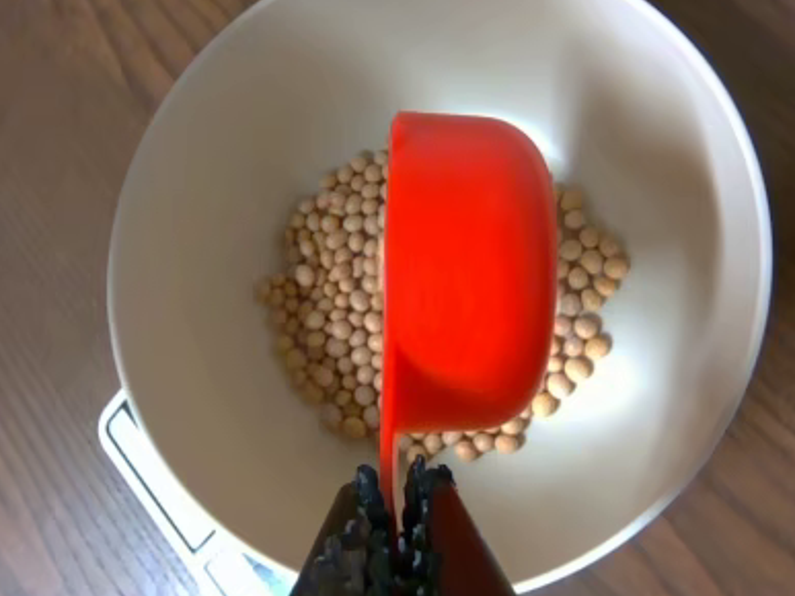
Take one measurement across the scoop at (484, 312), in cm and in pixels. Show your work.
Actual span ≈ 2.7 cm
Edge pixels: (384, 311), (552, 313)
Span in the image = sqrt((552 - 384)^2 + (313 - 311)^2) = 168 px
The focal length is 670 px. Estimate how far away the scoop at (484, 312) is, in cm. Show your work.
Depth = focal length * actual span / span in the image = 670 * 2.7 / 168 = 10.8 cm
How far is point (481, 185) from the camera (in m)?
0.10
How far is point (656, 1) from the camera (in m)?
0.26
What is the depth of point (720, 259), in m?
0.16
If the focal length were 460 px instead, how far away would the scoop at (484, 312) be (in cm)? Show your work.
Depth = focal length * actual span / span in the image = 460 * 2.7 / 168 = 7.4 cm
